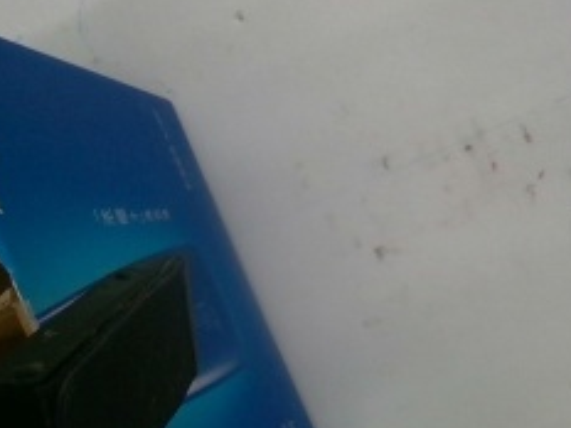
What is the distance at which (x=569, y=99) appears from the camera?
0.266 m

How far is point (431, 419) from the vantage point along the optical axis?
29.6 centimetres

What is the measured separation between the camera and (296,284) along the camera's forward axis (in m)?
0.316

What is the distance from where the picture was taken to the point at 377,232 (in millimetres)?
300

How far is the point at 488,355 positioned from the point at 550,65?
0.163m

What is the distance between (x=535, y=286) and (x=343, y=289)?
109 mm

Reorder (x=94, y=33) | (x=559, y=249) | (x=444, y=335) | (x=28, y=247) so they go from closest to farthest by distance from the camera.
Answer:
1. (x=28, y=247)
2. (x=559, y=249)
3. (x=444, y=335)
4. (x=94, y=33)

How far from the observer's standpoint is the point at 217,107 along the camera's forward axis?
0.325 meters

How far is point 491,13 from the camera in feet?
0.907

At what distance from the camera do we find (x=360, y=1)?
29.7 centimetres

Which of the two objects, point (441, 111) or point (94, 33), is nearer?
point (441, 111)

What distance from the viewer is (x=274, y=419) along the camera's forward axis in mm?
278

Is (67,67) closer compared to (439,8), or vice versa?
(67,67)

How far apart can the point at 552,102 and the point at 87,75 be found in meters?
0.229

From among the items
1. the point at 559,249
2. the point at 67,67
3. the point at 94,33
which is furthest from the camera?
the point at 94,33

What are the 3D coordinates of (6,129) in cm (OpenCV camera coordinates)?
(-9.0, -2.7, 19.6)

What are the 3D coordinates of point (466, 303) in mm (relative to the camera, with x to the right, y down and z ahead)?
(102, 51, 287)

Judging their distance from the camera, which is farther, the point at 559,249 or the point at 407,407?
the point at 407,407

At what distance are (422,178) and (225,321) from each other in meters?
0.130

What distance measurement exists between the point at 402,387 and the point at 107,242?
182mm

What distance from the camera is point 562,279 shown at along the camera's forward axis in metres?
0.271

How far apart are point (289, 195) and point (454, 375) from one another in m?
0.141

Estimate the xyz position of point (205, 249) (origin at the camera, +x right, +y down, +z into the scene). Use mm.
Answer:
(-40, 19, 290)
